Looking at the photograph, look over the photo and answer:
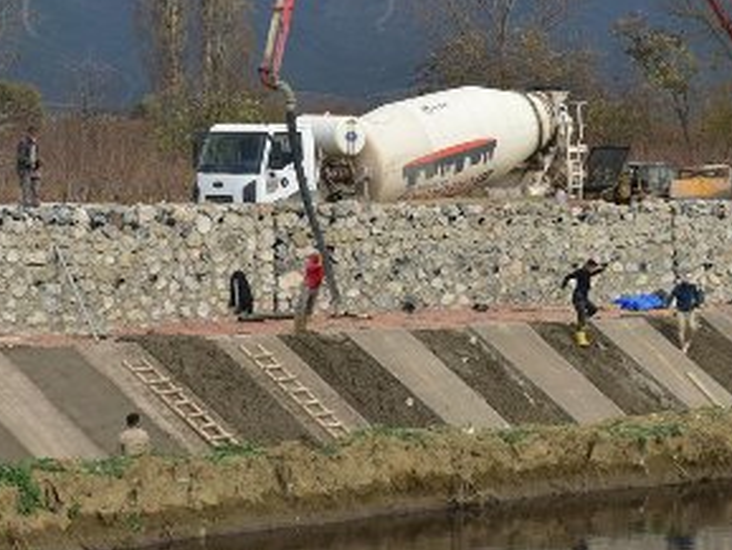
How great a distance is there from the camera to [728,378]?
5577 cm

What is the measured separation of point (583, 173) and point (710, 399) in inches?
576

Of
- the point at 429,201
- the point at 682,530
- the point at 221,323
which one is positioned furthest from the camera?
the point at 429,201

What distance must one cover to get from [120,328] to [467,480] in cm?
845

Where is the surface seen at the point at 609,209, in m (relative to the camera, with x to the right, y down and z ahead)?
(5.03, -1.36, 60.92)

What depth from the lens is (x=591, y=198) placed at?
225 feet

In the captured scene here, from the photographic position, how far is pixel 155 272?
52.9 meters

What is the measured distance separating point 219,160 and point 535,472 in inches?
630

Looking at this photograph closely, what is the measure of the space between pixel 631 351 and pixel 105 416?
1309cm

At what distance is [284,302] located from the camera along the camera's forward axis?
5491 centimetres

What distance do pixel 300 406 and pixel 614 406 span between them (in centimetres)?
711

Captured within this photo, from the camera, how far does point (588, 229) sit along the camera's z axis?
6039 cm

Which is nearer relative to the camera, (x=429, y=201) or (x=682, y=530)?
(x=682, y=530)

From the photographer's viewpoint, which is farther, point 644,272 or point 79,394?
point 644,272

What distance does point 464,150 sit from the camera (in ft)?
212

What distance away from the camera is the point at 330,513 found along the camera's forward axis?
44185mm

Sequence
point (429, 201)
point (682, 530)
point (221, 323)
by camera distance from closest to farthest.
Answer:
point (682, 530) → point (221, 323) → point (429, 201)

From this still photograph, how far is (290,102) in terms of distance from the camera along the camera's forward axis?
168 feet

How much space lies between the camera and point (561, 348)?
54.4 m

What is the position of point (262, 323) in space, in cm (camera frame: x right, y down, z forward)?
(-185, 86, 5284)

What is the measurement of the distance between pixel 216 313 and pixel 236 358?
4658 mm

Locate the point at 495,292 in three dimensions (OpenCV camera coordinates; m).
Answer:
(2.57, 0.35, 58.66)
